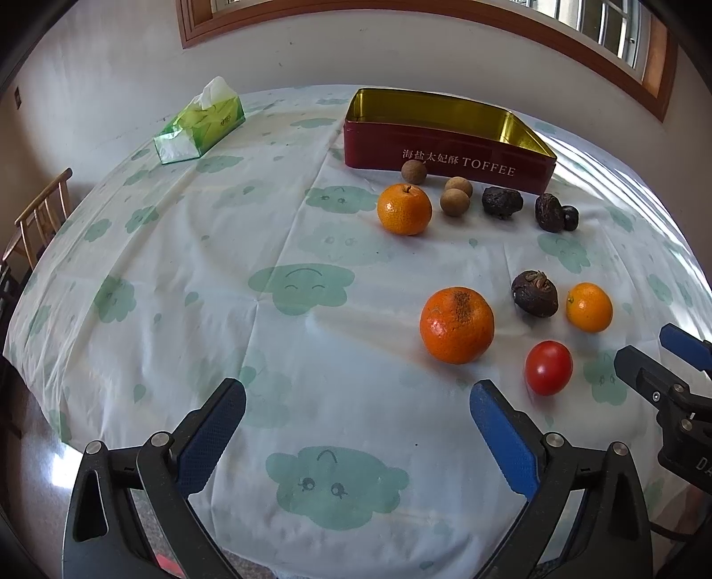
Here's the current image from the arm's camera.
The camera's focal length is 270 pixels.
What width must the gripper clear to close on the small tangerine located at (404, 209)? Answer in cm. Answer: 4.1
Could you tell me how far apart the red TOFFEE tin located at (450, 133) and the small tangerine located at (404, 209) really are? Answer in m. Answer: 0.114
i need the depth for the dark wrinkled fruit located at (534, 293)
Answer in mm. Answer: 151
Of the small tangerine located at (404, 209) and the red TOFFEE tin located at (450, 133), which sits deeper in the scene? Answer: red TOFFEE tin
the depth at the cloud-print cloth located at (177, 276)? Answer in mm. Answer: 183
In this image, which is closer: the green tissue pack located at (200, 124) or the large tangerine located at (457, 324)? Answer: large tangerine
